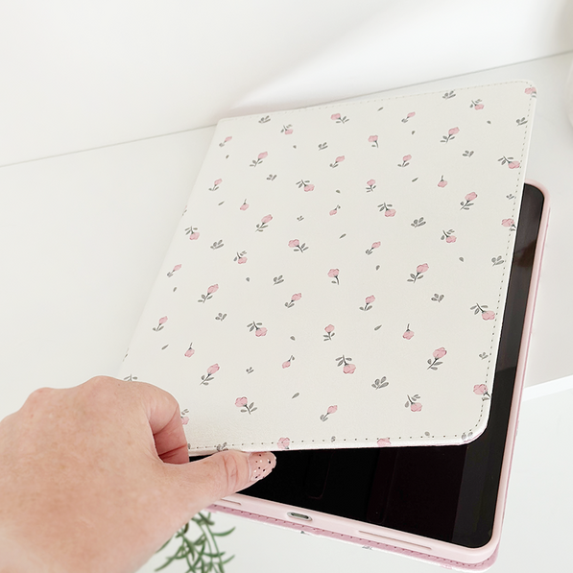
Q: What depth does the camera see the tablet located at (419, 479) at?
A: around 50.8 centimeters
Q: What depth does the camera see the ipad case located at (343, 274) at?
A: around 51.9 centimeters
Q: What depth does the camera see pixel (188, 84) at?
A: around 61.5 centimeters
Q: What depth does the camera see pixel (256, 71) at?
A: around 61.7 centimeters
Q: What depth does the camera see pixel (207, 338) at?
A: around 51.9 centimeters
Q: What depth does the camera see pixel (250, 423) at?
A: around 48.0 centimeters
